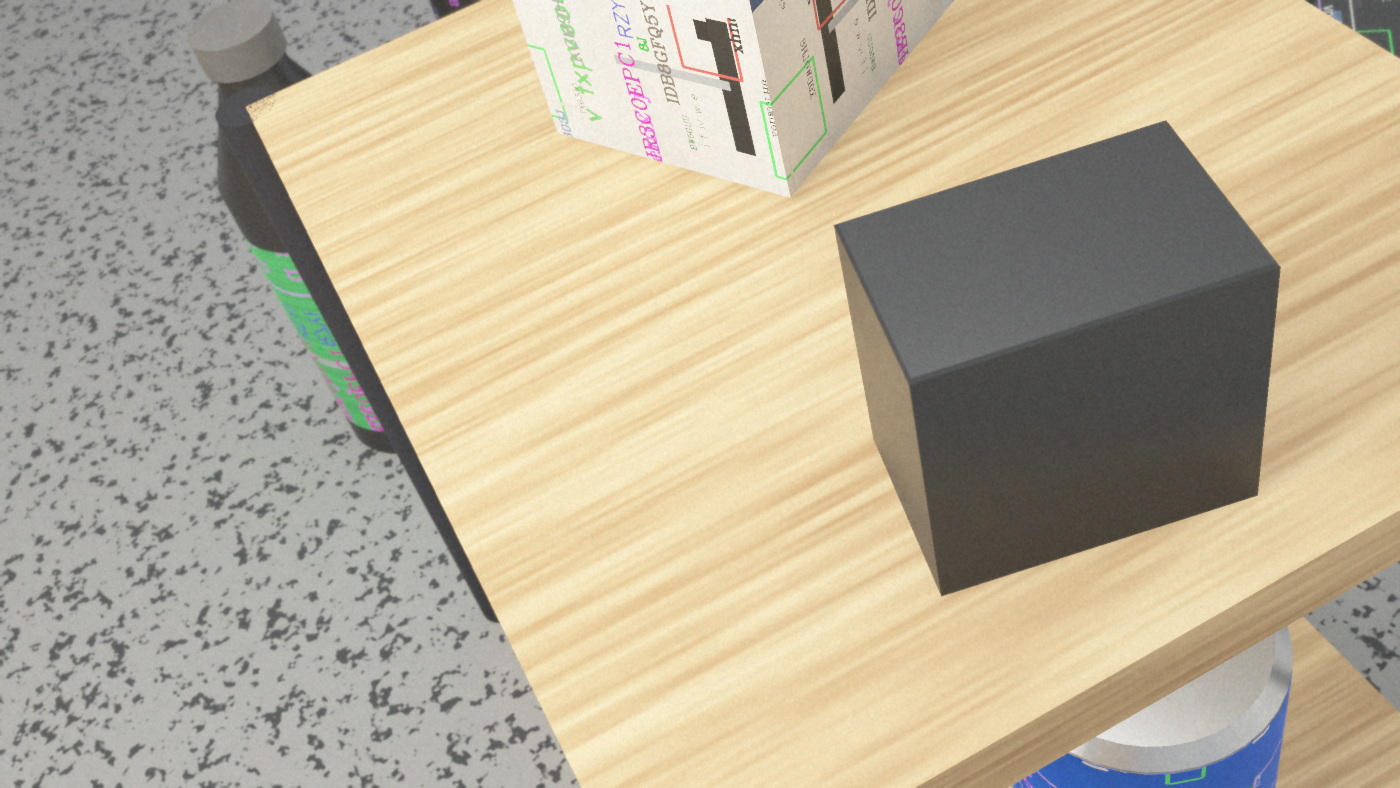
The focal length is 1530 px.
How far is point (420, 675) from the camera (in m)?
0.559
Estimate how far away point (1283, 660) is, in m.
0.344
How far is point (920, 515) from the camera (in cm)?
25.2
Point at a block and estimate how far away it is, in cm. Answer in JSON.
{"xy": [1062, 353], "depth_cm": 22.2}
